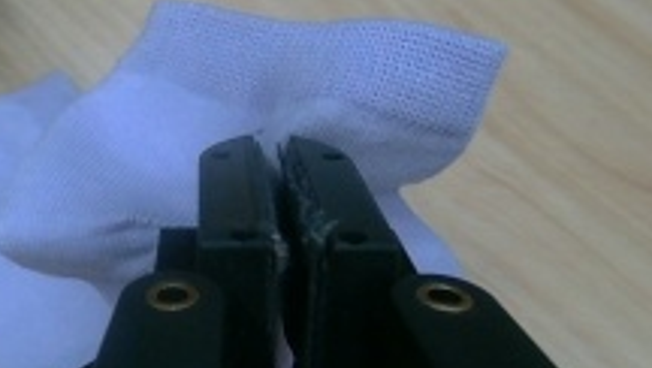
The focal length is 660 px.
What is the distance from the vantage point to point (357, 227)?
77 mm

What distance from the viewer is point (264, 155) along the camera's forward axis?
0.329ft

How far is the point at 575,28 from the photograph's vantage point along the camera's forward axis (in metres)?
0.274

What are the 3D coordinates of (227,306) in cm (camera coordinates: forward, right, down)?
(7.4, -1.1, 1.4)

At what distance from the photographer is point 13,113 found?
7.85 inches

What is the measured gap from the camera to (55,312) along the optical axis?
178mm

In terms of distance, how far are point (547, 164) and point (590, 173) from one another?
14 mm

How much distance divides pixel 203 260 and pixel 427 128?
0.150 feet

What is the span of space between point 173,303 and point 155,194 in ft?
0.100

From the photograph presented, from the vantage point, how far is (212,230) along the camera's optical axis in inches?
2.90

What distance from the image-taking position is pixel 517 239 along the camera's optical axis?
22.6 cm

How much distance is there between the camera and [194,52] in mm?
103

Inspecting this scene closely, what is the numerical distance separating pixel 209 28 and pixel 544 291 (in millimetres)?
155

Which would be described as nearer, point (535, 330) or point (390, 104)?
point (390, 104)

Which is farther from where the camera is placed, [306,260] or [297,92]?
[297,92]

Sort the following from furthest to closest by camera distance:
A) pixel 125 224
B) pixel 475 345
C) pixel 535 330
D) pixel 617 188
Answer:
pixel 617 188, pixel 535 330, pixel 125 224, pixel 475 345

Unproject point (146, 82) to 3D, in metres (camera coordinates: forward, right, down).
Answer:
(0.103, -0.029, -0.016)

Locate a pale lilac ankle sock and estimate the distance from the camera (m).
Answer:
(276,107), 0.102 m
